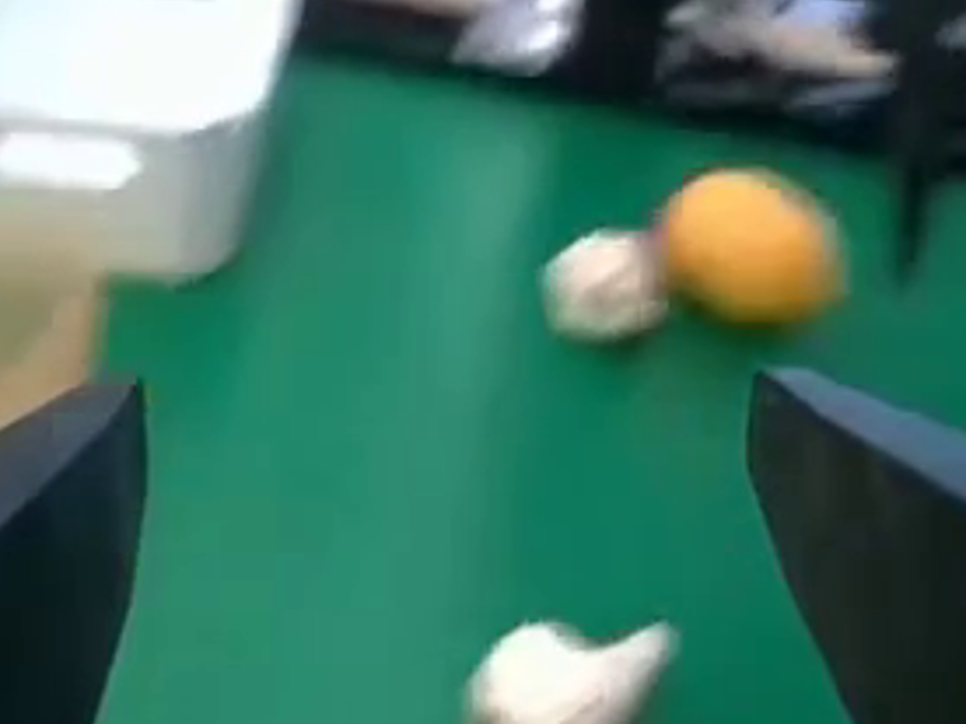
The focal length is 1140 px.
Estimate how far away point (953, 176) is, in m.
0.596
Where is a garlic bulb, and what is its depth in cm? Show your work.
Position in the image: (561, 687)
Opposite edges: (470, 703), (642, 703)
Span in pixels = 642 - 470 = 172 px
True span ~ 4.6 cm
Distance = focal length * true span / span in pixels = 1140 * 4.6 / 172 = 30.5 cm
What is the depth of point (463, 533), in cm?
38.3
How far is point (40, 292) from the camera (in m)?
0.403
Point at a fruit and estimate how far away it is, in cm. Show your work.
Position in the image: (747, 232)
Opposite edges: (750, 173), (750, 323)
Span in pixels = 323 - 173 = 150 px
True span ~ 6.4 cm
Distance = focal length * true span / span in pixels = 1140 * 6.4 / 150 = 48.6 cm
